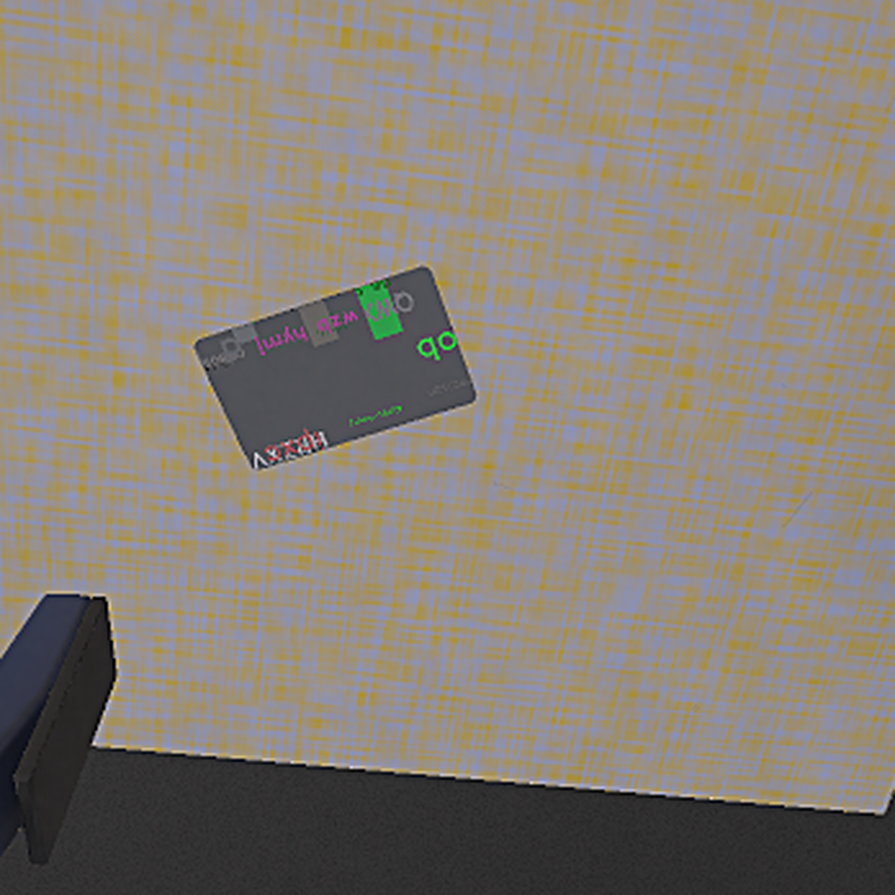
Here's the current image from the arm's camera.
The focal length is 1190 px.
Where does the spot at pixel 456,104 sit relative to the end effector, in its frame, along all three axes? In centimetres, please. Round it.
left by 0, then up by 1, then forward by 26

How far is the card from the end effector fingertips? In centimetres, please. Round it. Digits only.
28

